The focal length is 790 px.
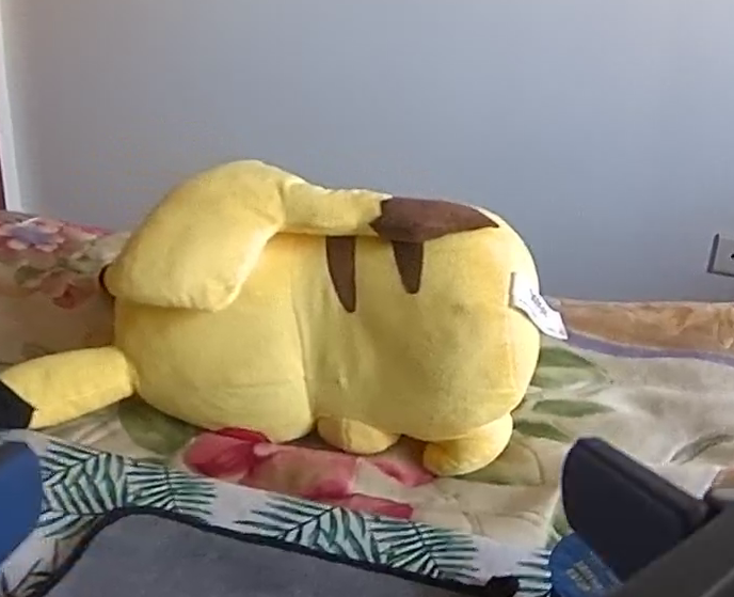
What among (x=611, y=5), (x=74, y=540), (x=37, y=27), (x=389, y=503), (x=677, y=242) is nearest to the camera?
(x=74, y=540)

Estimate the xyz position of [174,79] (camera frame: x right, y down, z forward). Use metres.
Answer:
(-0.417, -0.477, 1.641)

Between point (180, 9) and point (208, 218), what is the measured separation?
1132 mm

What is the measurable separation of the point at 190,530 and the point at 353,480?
0.480 ft

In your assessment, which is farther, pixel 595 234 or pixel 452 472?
pixel 595 234

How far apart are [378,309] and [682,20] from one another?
3.413 ft

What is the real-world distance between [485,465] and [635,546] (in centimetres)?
54.7

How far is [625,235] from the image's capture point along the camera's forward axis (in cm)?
151.3

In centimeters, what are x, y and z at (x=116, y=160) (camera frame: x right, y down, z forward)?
(-58.5, -32.1, 176.8)

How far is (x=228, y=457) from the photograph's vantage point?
2.036 feet

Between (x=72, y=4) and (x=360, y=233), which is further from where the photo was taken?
(x=72, y=4)

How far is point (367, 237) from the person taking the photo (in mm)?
630

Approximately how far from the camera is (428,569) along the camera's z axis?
506mm

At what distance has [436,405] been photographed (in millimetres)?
608

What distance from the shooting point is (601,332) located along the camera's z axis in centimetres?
80.4

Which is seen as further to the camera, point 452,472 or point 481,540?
point 452,472

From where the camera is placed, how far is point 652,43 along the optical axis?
1.343 meters

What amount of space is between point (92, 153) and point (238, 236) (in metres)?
1.320

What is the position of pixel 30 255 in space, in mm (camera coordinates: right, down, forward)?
(-415, -50, 913)

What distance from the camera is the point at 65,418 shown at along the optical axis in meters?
0.622

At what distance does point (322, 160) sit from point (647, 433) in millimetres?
1096

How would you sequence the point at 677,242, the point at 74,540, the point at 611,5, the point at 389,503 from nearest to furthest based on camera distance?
the point at 74,540, the point at 389,503, the point at 611,5, the point at 677,242

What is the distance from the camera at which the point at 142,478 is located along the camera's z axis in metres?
0.570
